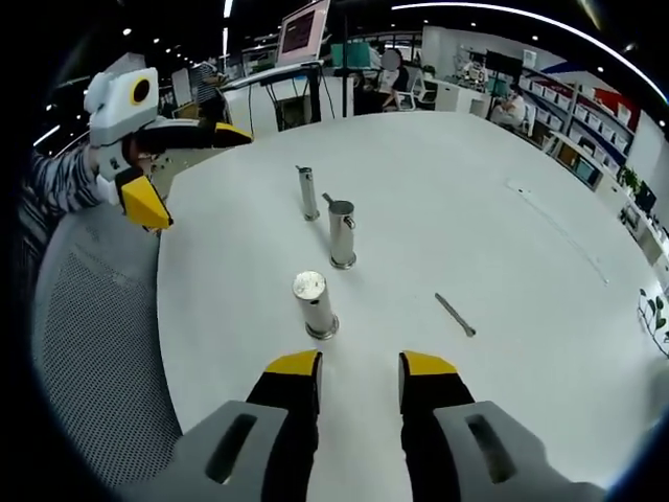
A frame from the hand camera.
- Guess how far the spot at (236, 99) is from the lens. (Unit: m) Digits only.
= 1.300
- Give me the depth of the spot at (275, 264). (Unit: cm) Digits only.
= 21.3
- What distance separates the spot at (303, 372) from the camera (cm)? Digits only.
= 8.5
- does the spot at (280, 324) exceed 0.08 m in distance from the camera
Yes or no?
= Yes.
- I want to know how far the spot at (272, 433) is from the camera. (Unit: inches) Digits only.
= 1.8
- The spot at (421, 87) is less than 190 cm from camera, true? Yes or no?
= No.
